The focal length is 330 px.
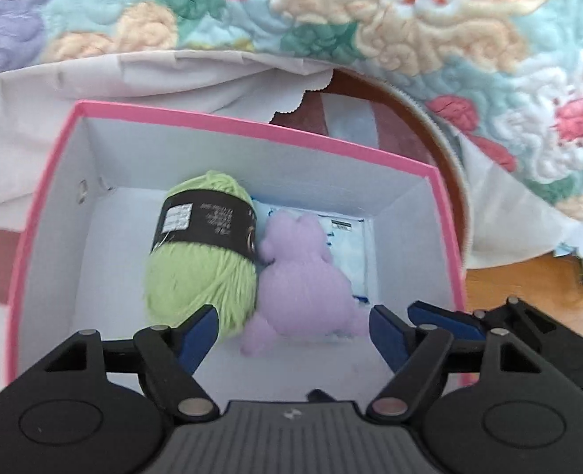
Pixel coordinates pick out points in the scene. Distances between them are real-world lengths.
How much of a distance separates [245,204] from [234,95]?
5.06 inches

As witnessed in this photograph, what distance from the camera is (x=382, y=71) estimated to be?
219mm

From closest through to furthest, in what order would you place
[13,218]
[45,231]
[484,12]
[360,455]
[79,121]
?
[360,455], [484,12], [45,231], [79,121], [13,218]

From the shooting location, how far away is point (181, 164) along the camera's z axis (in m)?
0.243

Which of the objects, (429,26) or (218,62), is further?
(218,62)

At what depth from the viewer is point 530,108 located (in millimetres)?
179

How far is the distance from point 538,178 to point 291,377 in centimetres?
28.0

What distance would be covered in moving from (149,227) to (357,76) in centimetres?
21.9

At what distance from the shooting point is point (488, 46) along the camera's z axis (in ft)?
0.493

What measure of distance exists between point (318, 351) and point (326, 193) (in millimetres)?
139

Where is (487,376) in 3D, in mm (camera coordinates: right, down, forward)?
(48, 34, 66)

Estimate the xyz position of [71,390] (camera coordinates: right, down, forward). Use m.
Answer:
(-0.051, 0.036, 0.058)

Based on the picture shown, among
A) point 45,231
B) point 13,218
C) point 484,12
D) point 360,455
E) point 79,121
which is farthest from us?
point 13,218

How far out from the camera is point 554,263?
49.8 cm

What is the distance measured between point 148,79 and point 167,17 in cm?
5.3

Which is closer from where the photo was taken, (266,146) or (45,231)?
(45,231)

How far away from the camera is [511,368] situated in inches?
2.87

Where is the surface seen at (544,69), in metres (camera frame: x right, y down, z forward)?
(0.165, -0.108, 0.147)

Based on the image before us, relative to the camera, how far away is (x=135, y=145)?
21.7 centimetres

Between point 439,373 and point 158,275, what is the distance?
173mm

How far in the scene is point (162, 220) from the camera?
219 millimetres

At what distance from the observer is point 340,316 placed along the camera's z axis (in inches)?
9.07
